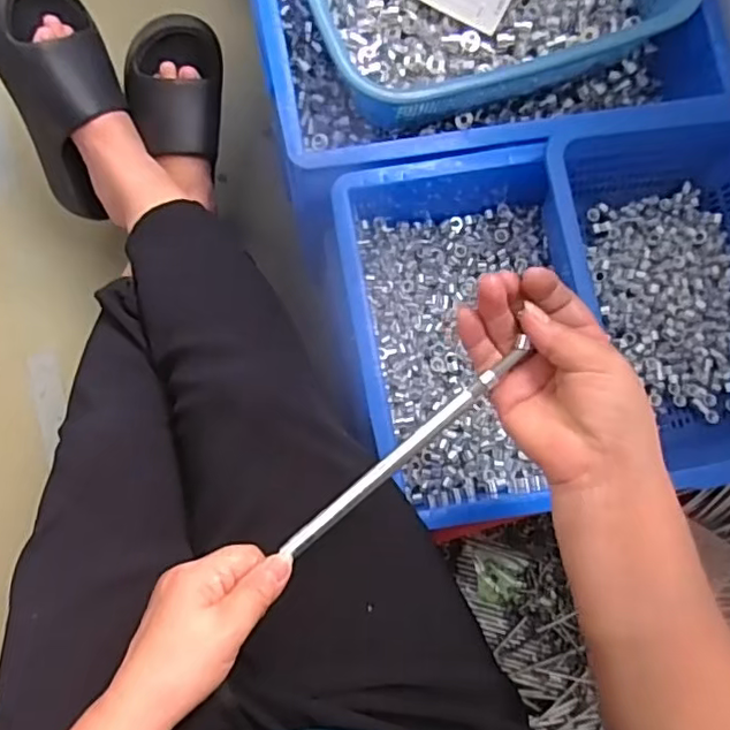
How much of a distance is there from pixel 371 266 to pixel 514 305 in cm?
24.7

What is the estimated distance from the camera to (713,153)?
0.632 metres

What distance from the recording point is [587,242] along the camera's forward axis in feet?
2.154

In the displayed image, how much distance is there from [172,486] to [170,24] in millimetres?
516

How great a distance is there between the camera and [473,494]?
569 mm

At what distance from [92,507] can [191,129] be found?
0.464m

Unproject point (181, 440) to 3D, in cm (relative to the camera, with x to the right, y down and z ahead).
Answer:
(-14.9, 6.2, 51.6)

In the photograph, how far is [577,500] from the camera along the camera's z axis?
37.5 centimetres

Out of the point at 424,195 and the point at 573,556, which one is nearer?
the point at 573,556

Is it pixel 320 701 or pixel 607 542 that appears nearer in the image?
pixel 607 542

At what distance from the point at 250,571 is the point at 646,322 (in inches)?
17.27

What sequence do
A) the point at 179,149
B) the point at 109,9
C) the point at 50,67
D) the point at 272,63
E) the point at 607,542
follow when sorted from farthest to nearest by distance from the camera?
the point at 109,9 → the point at 179,149 → the point at 50,67 → the point at 272,63 → the point at 607,542

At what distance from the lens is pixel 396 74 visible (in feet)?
2.048

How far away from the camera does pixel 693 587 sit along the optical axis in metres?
0.354

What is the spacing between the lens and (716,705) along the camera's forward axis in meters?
0.333

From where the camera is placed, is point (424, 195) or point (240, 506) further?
point (424, 195)

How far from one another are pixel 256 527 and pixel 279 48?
0.413m

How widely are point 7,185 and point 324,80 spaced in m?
0.460

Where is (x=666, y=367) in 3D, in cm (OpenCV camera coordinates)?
(28.1, 0.5, 63.3)

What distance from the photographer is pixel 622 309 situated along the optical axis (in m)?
0.626

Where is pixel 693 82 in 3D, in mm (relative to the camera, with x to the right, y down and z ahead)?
(311, -267, 661)

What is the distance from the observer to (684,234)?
0.652 m

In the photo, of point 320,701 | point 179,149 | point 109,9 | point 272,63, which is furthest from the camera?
point 109,9
